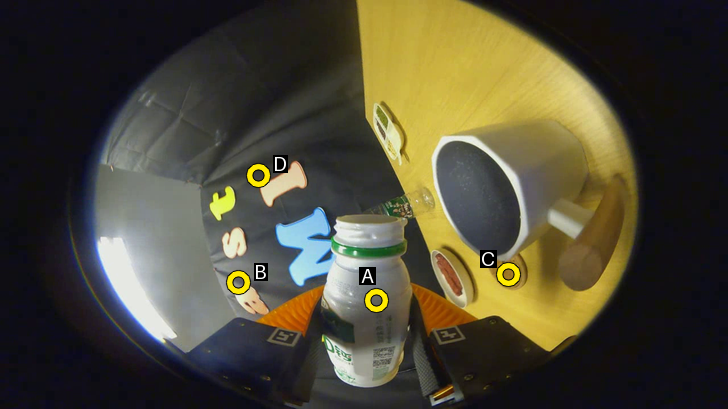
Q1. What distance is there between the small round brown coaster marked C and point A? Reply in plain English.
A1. They're about 233 mm apart.

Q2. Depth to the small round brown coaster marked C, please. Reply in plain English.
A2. That's 200 mm.

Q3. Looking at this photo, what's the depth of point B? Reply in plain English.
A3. 864 mm, roughly.

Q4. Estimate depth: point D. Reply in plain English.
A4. Looks like 943 mm.

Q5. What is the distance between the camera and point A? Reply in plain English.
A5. It's roughly 88 mm from the lens.

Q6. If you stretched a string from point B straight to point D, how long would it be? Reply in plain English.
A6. It's about 767 mm.

